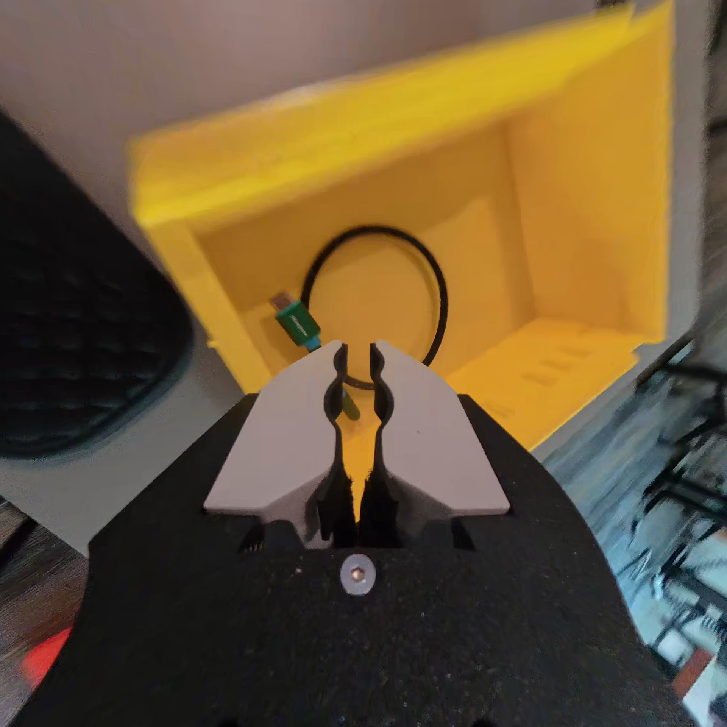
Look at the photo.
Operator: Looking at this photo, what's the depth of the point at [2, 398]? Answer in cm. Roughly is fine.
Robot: 15 centimetres.
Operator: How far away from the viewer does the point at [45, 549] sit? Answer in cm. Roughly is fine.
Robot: 81 centimetres.
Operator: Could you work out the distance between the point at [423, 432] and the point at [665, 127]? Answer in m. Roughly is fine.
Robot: 0.26 metres.
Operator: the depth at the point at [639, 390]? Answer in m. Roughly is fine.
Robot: 1.90 metres.
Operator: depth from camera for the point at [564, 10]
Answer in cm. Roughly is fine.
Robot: 26 centimetres.
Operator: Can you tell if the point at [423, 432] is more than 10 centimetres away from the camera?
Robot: No.
